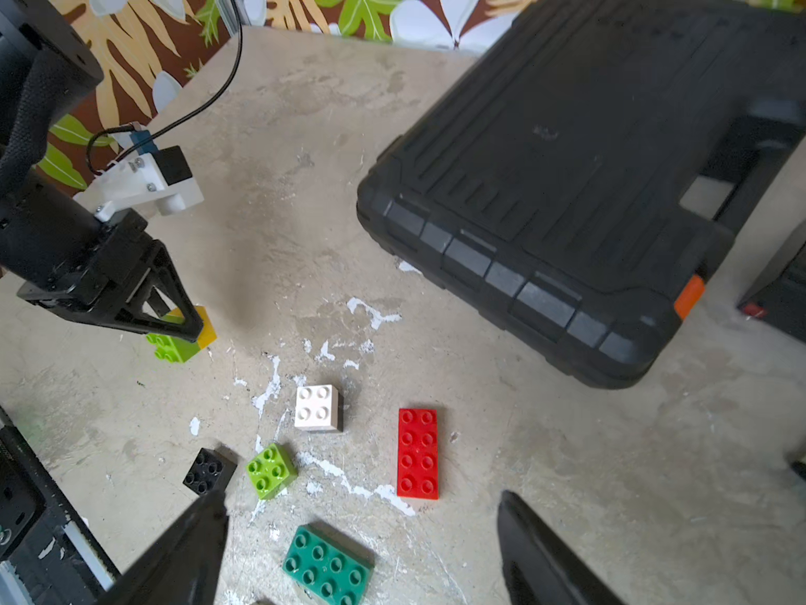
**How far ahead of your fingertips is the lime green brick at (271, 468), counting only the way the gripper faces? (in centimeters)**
Around 15cm to go.

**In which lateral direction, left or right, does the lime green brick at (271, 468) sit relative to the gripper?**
The answer is left.

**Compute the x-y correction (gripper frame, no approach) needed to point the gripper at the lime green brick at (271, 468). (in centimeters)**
It's 7cm left and 16cm down.

